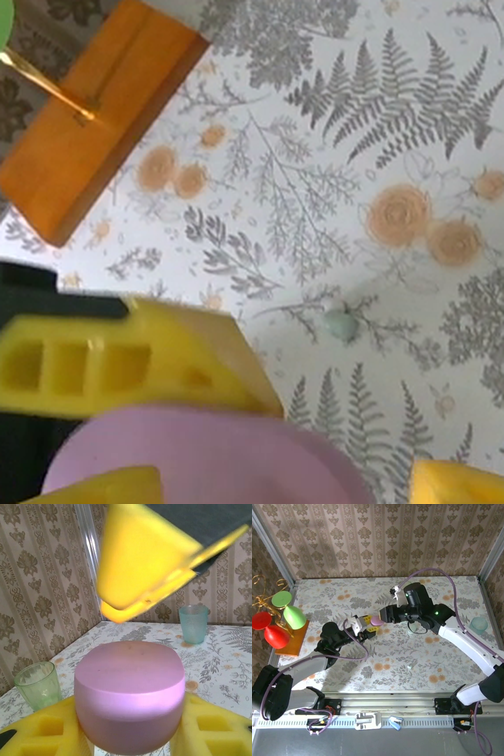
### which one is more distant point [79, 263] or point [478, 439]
point [79, 263]

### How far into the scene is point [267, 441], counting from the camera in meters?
about 0.115m

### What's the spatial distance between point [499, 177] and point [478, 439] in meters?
about 0.147m

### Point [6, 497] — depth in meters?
about 0.175m

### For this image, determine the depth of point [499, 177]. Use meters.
about 0.390m

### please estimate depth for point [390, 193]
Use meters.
about 0.426m

